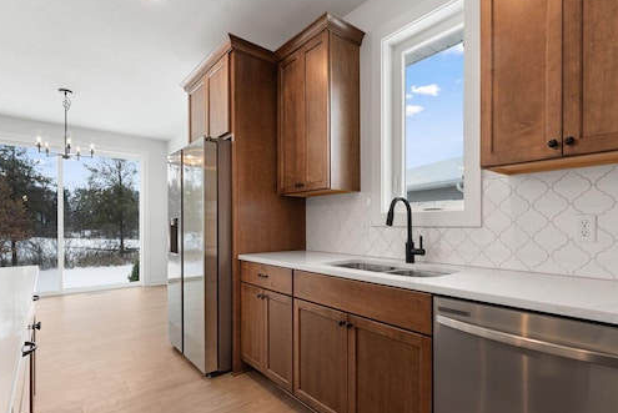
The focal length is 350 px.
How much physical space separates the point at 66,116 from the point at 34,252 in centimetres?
207

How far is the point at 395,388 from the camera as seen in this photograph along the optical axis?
4.76 ft

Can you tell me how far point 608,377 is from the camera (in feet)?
2.92

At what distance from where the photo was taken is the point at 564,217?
1.54m

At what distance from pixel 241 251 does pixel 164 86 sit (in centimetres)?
251

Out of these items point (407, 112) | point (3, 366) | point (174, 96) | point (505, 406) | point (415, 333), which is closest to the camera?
point (3, 366)

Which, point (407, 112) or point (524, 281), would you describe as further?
point (407, 112)

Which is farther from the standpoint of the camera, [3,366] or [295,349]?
[295,349]

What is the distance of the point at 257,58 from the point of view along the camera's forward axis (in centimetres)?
286

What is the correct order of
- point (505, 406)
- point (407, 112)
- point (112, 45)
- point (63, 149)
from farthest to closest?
point (63, 149) → point (112, 45) → point (407, 112) → point (505, 406)

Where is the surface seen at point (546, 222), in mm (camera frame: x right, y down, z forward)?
(1134, 80, 1606)

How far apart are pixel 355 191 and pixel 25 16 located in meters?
2.83

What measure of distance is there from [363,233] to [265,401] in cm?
130

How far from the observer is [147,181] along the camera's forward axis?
6.23 meters

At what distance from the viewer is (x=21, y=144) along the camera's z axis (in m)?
5.20

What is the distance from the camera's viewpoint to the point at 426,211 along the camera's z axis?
2.14m

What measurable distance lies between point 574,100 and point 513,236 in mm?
701

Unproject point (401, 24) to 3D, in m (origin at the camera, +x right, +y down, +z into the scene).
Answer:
(0.61, -1.19, 2.33)

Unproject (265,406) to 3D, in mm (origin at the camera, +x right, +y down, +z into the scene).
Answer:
(-272, 1260, 2109)

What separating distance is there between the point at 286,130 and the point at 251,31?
932 mm

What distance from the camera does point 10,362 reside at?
27.2 inches

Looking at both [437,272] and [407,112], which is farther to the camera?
[407,112]

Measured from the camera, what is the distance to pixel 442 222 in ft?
6.66
